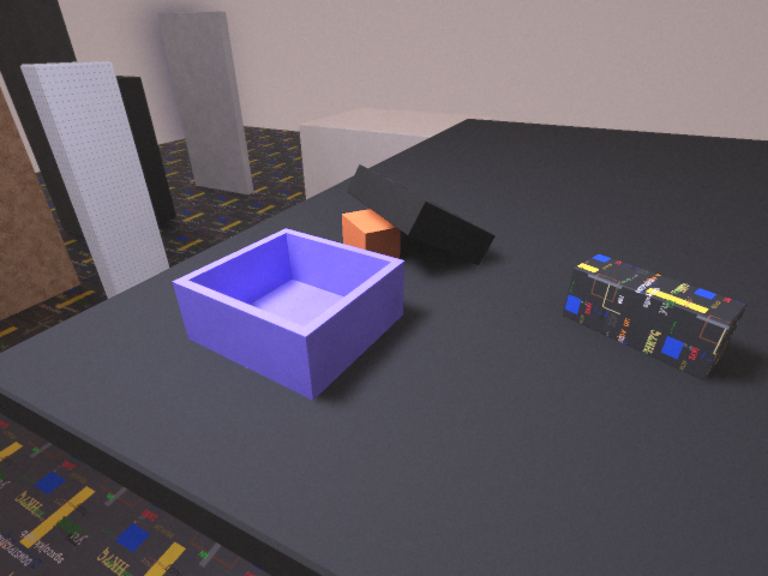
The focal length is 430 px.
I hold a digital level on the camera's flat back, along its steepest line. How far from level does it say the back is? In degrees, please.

about 60 deg

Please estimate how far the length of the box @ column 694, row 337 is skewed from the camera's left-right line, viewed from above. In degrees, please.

about 50 deg

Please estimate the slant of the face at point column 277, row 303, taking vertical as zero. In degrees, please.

about 90 deg

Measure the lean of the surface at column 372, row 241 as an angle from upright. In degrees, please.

about 0 deg

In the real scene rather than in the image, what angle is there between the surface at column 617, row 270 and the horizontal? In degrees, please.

about 0 deg

